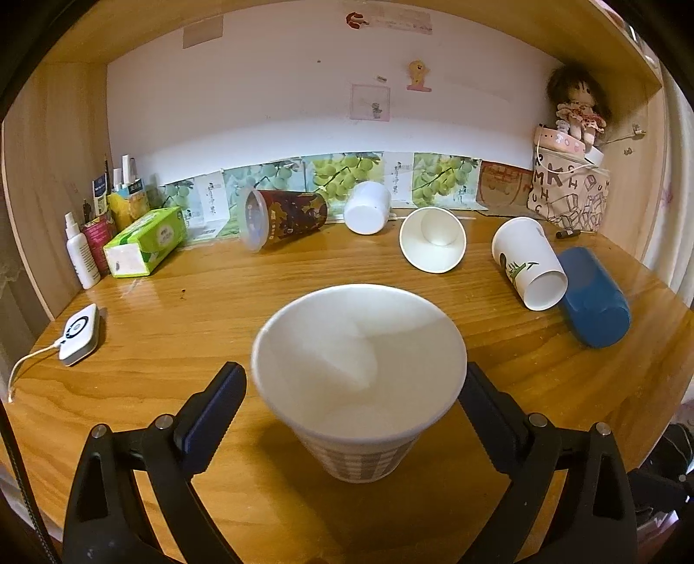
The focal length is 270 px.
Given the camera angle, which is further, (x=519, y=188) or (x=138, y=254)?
(x=519, y=188)

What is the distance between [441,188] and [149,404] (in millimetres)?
574

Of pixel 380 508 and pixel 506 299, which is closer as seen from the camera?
pixel 380 508

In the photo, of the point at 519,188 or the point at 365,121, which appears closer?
the point at 365,121

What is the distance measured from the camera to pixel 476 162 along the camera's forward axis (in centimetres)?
46.4

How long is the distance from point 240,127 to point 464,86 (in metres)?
0.437

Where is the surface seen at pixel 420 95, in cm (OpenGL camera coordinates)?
(13.7, 36.4, -38.8)

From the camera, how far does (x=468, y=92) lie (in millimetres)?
381

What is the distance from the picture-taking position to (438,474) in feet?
0.370

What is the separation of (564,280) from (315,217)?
0.317 m

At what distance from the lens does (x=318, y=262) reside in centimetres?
31.0

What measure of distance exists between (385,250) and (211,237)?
29.1cm

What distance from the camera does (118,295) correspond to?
26.9 cm

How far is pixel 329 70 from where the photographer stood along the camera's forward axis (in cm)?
35.0

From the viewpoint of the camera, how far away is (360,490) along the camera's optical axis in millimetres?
110

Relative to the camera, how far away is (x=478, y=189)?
503 mm

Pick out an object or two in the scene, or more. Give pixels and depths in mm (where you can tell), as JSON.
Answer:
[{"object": "wooden desk", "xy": [173, 339], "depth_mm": 204}, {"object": "green tissue box", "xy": [145, 241], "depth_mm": 286}, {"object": "grey checked wall", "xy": [359, 382], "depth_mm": 119}, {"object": "cable", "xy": [34, 354]}, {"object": "doll", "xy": [581, 114]}]

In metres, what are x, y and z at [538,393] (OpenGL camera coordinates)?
(0.137, -0.074, -0.145)
